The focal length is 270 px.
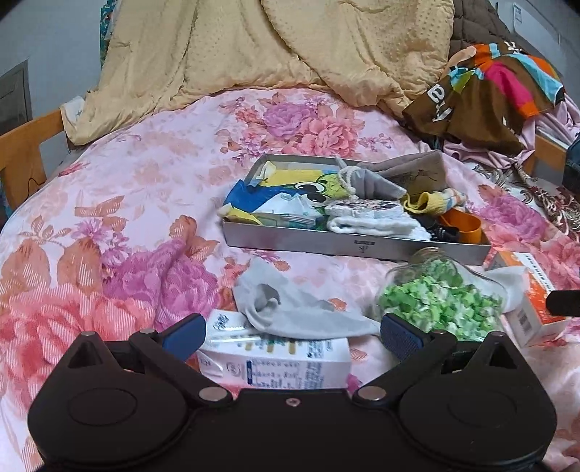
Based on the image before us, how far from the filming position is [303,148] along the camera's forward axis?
0.556 metres

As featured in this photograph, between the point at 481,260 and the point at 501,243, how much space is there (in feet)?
0.314

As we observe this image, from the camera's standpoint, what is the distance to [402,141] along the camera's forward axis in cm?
60.4

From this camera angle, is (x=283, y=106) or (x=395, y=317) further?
(x=283, y=106)

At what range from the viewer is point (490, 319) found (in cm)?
19.3

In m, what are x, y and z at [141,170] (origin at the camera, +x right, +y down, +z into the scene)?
(-0.213, -0.113, 0.327)

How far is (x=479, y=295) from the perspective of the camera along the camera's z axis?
0.215 metres

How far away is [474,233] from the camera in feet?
0.956

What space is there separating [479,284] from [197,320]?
25.8 cm

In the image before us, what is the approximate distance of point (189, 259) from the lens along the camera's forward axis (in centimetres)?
27.3

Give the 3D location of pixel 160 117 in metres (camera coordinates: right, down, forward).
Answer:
(-0.296, -0.296, 0.503)

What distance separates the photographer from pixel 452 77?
53.2cm

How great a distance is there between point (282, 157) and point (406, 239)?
30.6 cm

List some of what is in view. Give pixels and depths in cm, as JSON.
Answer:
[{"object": "carton", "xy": [276, 359], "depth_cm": 17.3}, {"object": "bed", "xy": [127, 189], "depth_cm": 27.9}, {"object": "grey sock", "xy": [290, 309], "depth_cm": 19.9}]

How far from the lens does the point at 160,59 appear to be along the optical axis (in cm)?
61.0

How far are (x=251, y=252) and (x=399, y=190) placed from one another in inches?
7.93

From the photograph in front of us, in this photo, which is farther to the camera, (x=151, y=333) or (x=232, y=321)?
(x=232, y=321)

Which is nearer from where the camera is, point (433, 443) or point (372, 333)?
point (433, 443)
